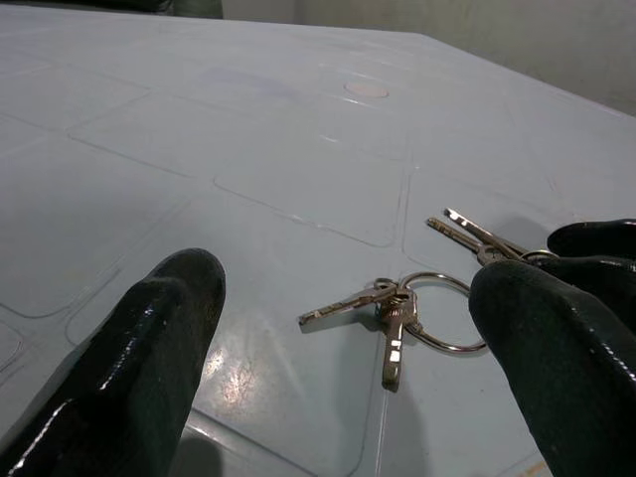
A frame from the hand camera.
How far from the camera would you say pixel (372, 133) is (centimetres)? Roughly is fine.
Its depth is about 31 cm.
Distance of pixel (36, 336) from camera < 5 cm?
No.
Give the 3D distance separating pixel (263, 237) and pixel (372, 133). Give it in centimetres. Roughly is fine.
It's about 16 cm.
